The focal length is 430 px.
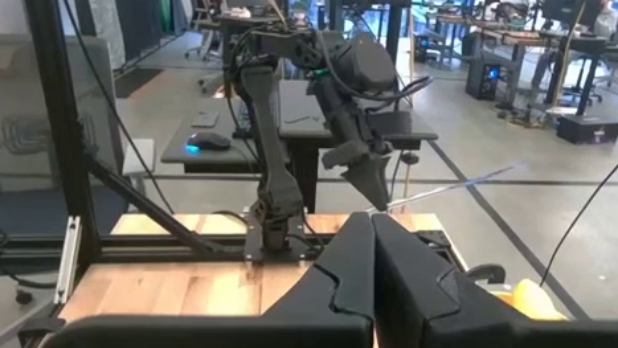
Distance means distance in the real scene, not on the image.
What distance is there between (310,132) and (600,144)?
13.306 feet

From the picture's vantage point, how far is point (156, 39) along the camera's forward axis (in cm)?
636.2

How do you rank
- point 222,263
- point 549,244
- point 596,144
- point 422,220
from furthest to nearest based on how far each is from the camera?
point 596,144 → point 549,244 → point 422,220 → point 222,263

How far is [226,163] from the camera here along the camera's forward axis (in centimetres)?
120.6

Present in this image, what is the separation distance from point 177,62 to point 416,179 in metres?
4.097

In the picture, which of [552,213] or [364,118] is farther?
[552,213]

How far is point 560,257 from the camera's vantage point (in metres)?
2.409

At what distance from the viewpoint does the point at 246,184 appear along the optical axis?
3.114m

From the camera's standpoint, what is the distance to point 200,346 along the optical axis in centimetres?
3.5

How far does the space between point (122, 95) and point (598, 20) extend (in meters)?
5.017

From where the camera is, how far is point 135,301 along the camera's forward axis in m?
0.787

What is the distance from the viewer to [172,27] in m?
6.260

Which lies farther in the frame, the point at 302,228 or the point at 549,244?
the point at 549,244

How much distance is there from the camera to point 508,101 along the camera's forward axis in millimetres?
4801

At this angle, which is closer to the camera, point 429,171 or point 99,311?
point 99,311

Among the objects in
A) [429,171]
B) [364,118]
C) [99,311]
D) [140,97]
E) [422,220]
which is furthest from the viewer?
[140,97]

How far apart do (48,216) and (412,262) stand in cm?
173.2

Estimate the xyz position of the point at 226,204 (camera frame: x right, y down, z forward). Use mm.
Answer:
(-529, 196, 2857)

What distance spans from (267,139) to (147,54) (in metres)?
5.977

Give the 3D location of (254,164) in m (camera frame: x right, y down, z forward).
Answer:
(-0.147, -0.027, 1.201)

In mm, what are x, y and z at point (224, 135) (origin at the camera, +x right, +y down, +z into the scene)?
(-255, -118, 1322)

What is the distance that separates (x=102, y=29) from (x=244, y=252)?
5411 mm

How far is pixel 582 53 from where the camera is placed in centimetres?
414.0
